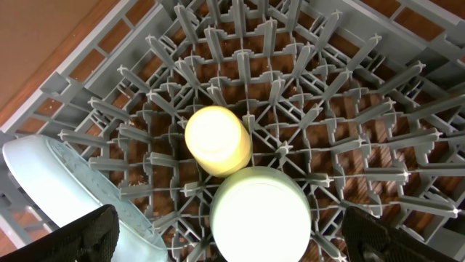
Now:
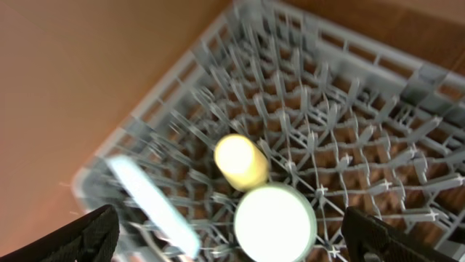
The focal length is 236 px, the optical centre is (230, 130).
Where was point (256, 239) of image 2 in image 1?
[243, 245]
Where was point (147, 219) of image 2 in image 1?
hidden
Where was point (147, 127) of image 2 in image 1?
[85, 90]
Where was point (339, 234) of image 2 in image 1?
[331, 224]
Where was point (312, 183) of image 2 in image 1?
[301, 164]
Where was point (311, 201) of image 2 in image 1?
[302, 186]
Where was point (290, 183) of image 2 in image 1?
[276, 165]
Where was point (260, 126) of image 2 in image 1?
[239, 92]
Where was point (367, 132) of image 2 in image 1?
[379, 109]
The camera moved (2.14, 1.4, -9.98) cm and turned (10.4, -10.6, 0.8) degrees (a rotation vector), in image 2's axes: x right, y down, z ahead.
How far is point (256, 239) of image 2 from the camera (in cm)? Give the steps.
In image 1: (243, 245)
Lens distortion: small
Corrected for the turn = (243, 245) rotated by (-10.4, 10.6, -0.8) degrees = (294, 308)
Parallax in y = 308 - 239 = 69 px
Pixels from centre = 308 - 130 = 178 px
Depth = (focal length * move down - pixels from centre * move ahead) / parallax = (236 * 1.4 - 178 * (-9.98)) / 69 = (330.4 - (-1776.44)) / 69 = 2106.84 / 69 = 30.5 cm
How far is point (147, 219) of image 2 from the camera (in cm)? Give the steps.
In image 1: hidden, so can't triangulate
Depth by eye: about 45.1 cm
